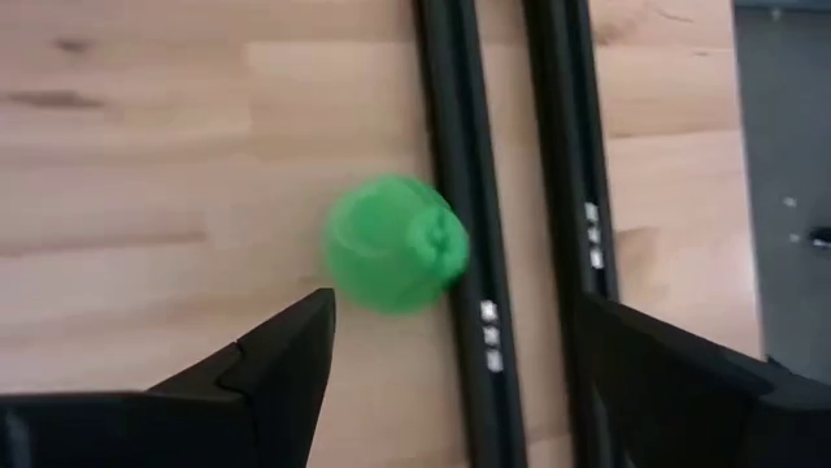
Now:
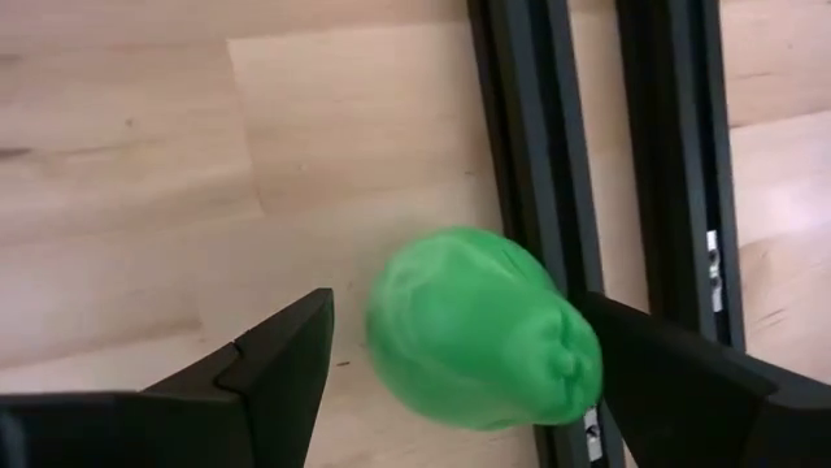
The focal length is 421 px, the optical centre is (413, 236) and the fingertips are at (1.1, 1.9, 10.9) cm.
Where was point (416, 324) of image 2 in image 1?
[353, 222]
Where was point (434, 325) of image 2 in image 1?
[365, 223]
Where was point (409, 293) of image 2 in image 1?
[353, 206]
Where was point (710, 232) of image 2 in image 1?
[588, 203]
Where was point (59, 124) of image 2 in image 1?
[117, 87]
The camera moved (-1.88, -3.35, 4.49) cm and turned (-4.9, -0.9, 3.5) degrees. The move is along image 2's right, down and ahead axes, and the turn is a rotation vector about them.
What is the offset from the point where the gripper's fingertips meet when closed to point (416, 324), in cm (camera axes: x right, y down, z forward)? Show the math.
Same point in image 1: (353, 222)
Lens distortion: small
With the camera's turn undone = (353, 222) rotated by (4.9, 0.9, -3.5) degrees = (358, 189)
Parallax in y = 189 − 324 = -135 px
Pixels from centre = 189 − 236 = -47 px
Depth = (focal length × move down − pixels from centre × move ahead) / parallax = (421 × (-3.35) − (-47) × 4.49) / (-135) = (-1410.35 − (-211.03)) / (-135) = -1199.32 / (-135) = 8.9 cm
Right of the camera = (x − centre x) × depth / focal length = (416 − 413) × 8.9 / 421 = 0.1 cm
Down from the camera = (y − centre y) × depth / focal length = (324 − 236) × 8.9 / 421 = 1.9 cm
Offset = (right, down, depth) − fingertips = (0.1, 1.9, 8.9) − (1.1, 1.9, 10.9) = (-1.0, 0.0, -2.0) cm
Is that point where the fingertips would close? yes
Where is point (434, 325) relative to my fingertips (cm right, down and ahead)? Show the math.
Same point in image 1: (365, 223)
Lens distortion: small
With the camera's turn undone = (365, 223) rotated by (4.9, 0.9, -3.5) degrees = (370, 190)
Parallax in y = 190 − 325 = -135 px
Pixels from centre = 190 − 236 = -46 px
Depth = (focal length × move down − pixels from centre × move ahead) / parallax = (421 × (-3.35) − (-46) × 4.49) / (-135) = (-1410.35 − (-206.54)) / (-135) = -1203.81 / (-135) = 8.9 cm
Right of the camera = (x − centre x) × depth / focal length = (434 − 413) × 8.9 / 421 = 0.4 cm
Down from the camera = (y − centre y) × depth / focal length = (325 − 236) × 8.9 / 421 = 1.9 cm
Offset = (right, down, depth) − fingertips = (0.4, 1.9, 8.9) − (1.1, 1.9, 10.9) = (-0.7, 0.0, -2.0) cm
Is that point where the fingertips would close? yes
